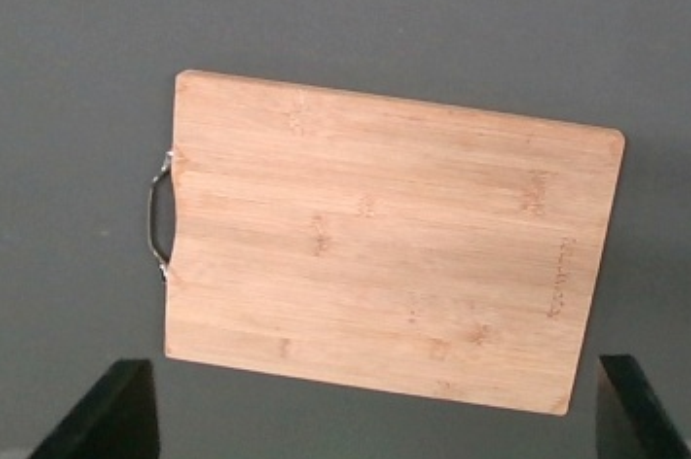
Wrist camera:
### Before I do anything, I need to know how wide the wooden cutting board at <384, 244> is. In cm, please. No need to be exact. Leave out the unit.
33

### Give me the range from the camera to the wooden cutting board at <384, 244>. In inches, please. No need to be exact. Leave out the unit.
23

